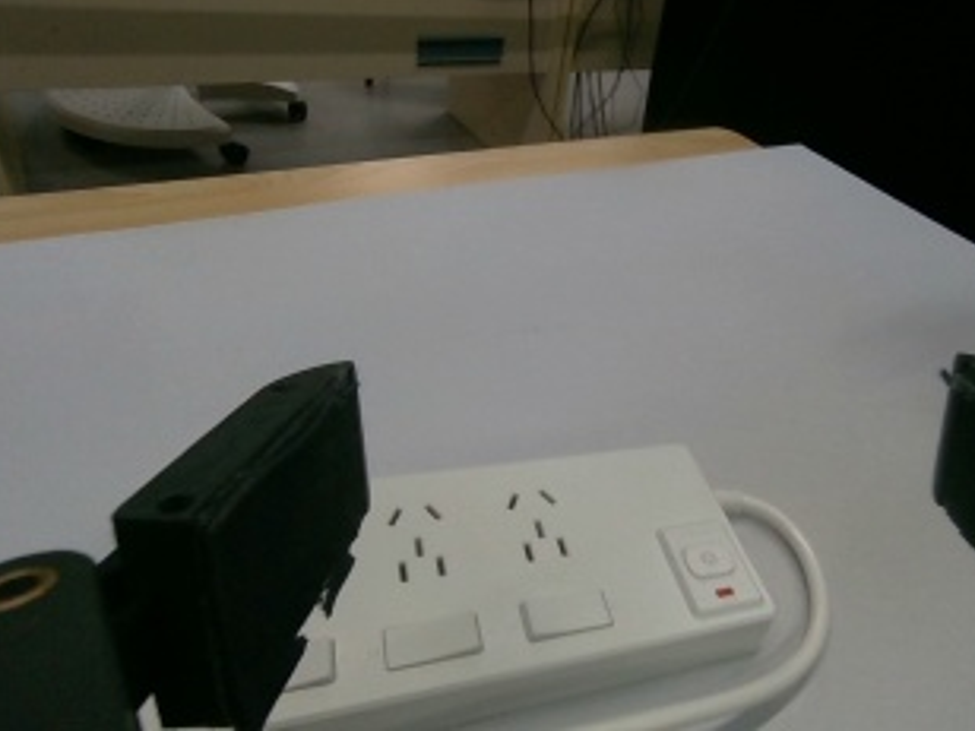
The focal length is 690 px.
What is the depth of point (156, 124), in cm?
160.8
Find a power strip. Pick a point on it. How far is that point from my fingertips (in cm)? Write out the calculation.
Where the fingertips would meet: pixel (638, 397), depth ≈ 11.4 cm
Power strip: pixel (552, 580), depth ≈ 24.0 cm
Forward = object depth − fingertip depth = 24.0 − 11.4 = 12.6 cm
Right of the fingertips ≈ -1.9 cm
Down from the fingertips ≈ 7.3 cm
Straight-line distance = √(forward² + right² + down²) = √(12.6² + (-1.9)² + 7.3²) = 14.7 cm
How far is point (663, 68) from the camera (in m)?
1.568
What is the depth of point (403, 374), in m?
0.346
